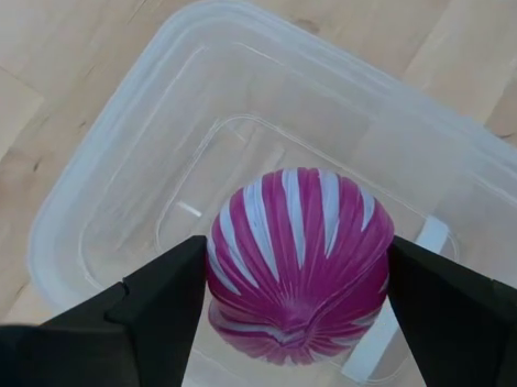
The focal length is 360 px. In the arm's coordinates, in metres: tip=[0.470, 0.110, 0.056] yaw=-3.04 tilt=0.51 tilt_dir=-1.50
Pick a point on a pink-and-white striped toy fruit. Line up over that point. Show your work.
Pink-and-white striped toy fruit: at (300, 238)
Where the gripper would land: (298, 254)
Gap right in the picture ≈ -0.002 m
Gap up in the picture ≈ 0.004 m
Picture right, in the arm's axes = (cos(yaw), sin(yaw)) = (cos(-3.04), sin(-3.04)) = (-0.995, -0.101)
Picture up, in the arm's axes = (-sin(yaw), cos(yaw)) = (0.101, -0.995)
Move = gap right * picture right + gap up * picture up = -0.002 * (-0.995, -0.101) + 0.004 * (0.101, -0.995) = (0.002, -0.004) m
Target = tip + move = (0.470, 0.110) + (0.002, -0.004) = (0.472, 0.106) m
Length of the move = sqrt(0.002^2 + (-0.004)^2) = 0.004 m
Lined up to begin with (within 0.02 m)? 0.004 < 0.02, so yes
